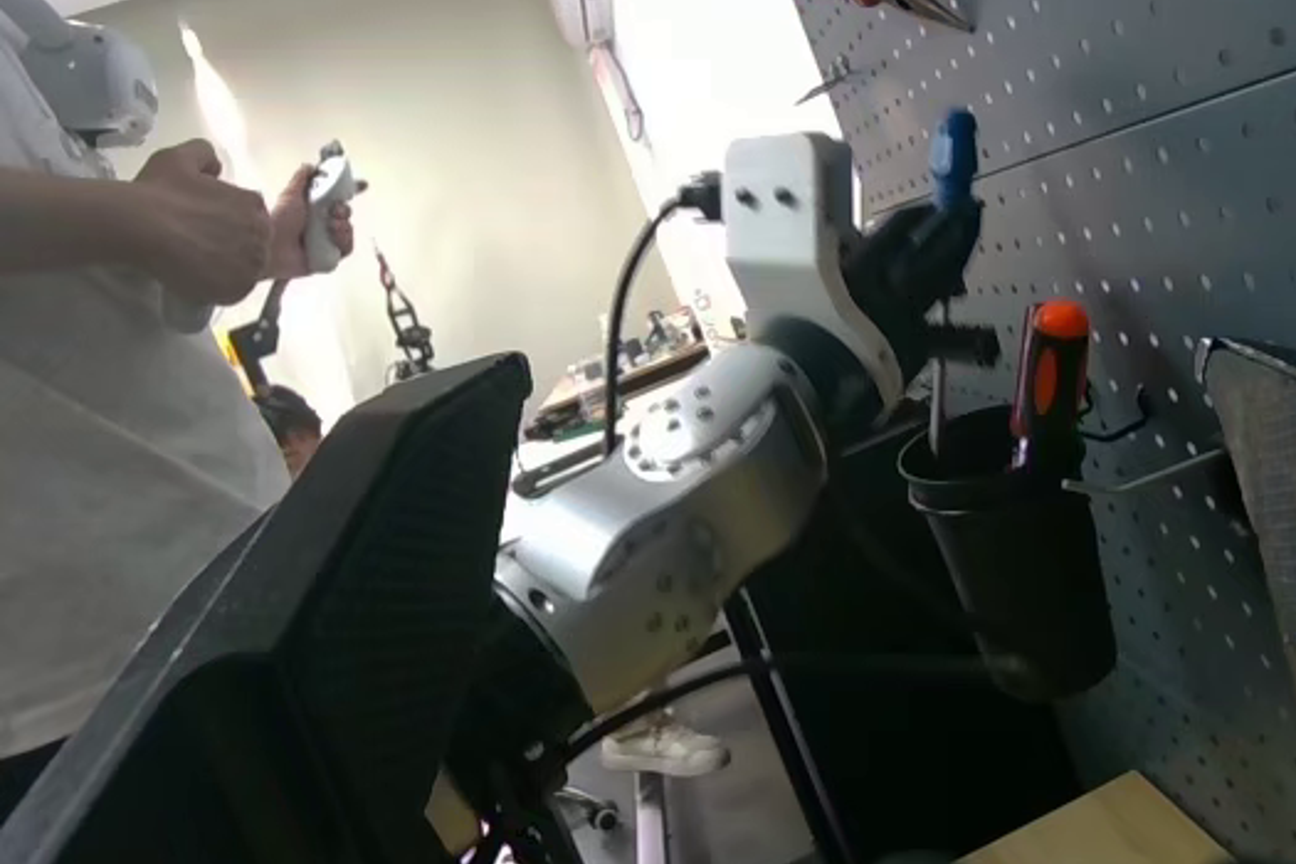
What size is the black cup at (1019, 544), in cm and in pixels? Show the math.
Actual span ≈ 13.2 cm
Edges: (961, 418), (1086, 687)
Apparent span = √((1086 − 961)² + (687 − 418)²) = 297 px
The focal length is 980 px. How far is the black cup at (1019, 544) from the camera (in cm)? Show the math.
Depth = focal length × actual span / apparent span = 980 × 13.2 / 297 = 43.6 cm
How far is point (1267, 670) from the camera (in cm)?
39.0
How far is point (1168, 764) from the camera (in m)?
0.532
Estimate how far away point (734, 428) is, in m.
0.307
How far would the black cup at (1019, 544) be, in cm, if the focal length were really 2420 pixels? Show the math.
Depth = focal length × actual span / apparent span = 2420 × 13.2 / 297 = 107.6 cm
